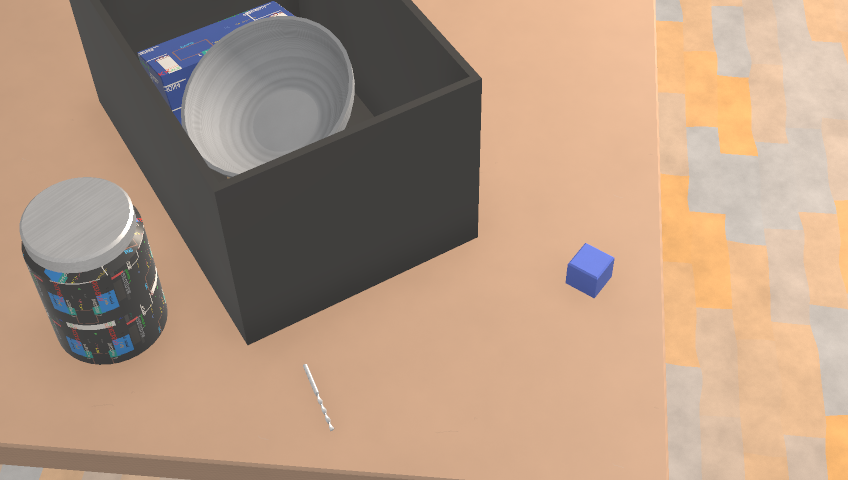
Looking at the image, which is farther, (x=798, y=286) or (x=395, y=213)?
(x=798, y=286)

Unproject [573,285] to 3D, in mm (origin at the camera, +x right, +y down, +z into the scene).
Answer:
(113, 34, 953)

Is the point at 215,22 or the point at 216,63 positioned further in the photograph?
the point at 215,22

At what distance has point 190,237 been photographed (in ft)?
3.136

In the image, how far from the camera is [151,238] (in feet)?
3.260

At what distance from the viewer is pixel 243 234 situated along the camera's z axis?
2.751 feet

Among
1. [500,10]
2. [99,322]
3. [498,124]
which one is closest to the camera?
[99,322]

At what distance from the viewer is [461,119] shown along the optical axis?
2.876 ft

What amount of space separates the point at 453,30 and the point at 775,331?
0.991 metres

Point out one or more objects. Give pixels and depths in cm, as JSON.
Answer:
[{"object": "bowl", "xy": [267, 93], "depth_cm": 98.8}]

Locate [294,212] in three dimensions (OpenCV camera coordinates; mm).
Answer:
(-88, -19, 851)

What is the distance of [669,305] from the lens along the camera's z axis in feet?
6.434

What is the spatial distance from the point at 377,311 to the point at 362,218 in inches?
3.38

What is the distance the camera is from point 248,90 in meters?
0.989

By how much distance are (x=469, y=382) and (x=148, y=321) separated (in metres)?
0.235

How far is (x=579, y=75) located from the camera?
110.4 cm

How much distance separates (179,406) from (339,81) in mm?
271

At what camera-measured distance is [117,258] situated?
2.769 ft
